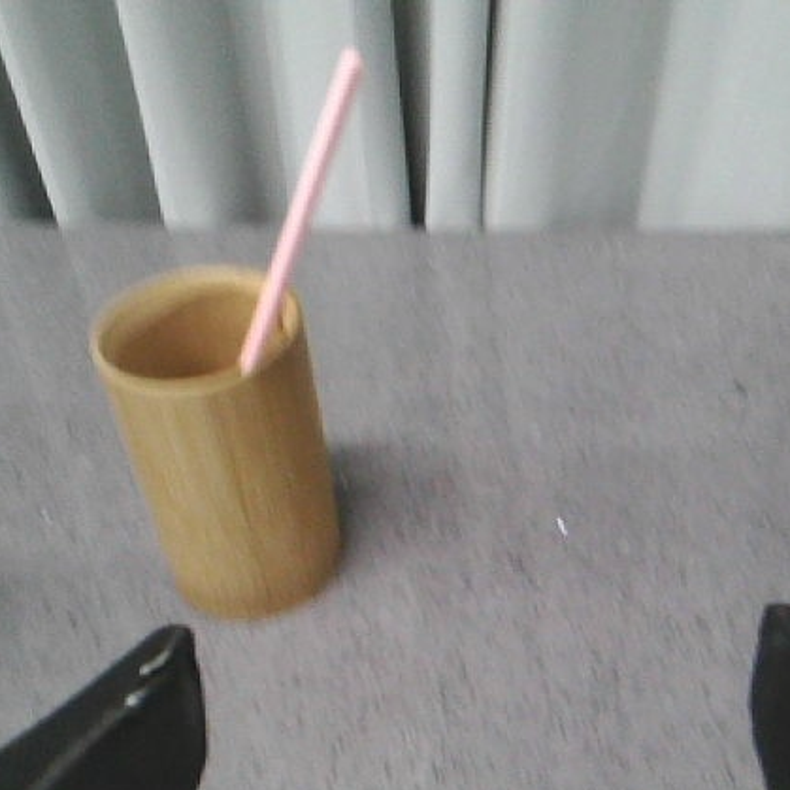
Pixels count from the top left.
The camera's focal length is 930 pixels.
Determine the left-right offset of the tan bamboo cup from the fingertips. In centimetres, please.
Left: 9.5 centimetres.
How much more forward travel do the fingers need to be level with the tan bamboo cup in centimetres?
22.3 centimetres.
